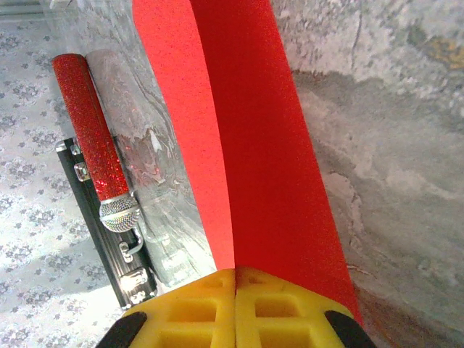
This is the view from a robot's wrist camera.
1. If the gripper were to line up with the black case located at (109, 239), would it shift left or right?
left
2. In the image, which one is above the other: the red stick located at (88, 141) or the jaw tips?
the red stick located at (88, 141)
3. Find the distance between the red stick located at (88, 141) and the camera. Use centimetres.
35
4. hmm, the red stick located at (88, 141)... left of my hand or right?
left
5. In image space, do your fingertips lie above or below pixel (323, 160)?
below
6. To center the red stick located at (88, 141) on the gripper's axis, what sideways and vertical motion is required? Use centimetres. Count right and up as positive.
[-18, -4]
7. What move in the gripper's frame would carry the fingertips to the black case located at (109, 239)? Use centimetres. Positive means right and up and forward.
[-20, -21, 29]
